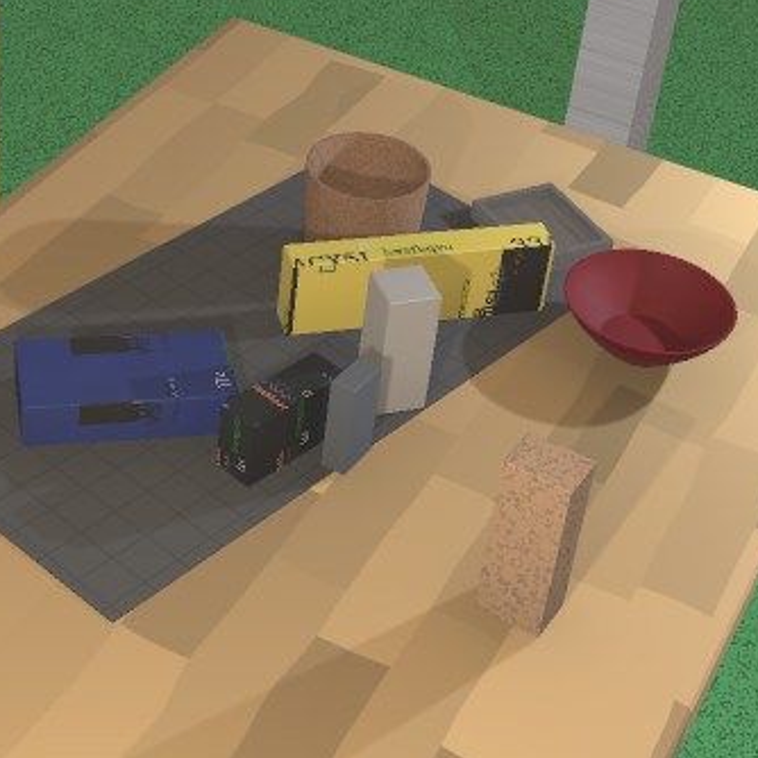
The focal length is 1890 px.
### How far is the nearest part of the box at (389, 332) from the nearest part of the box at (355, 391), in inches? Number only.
1

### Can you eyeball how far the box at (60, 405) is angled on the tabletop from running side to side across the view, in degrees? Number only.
13

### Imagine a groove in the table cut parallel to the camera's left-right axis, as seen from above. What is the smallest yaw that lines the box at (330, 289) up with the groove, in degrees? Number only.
17

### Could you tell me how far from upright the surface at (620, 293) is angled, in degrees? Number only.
45

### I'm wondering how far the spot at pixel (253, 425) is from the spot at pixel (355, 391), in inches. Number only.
2

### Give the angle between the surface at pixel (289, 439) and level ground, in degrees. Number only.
90

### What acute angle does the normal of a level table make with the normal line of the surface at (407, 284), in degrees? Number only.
0

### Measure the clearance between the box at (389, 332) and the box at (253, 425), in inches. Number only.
1

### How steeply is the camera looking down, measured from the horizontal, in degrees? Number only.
39

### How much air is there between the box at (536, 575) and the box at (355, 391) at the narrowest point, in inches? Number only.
4

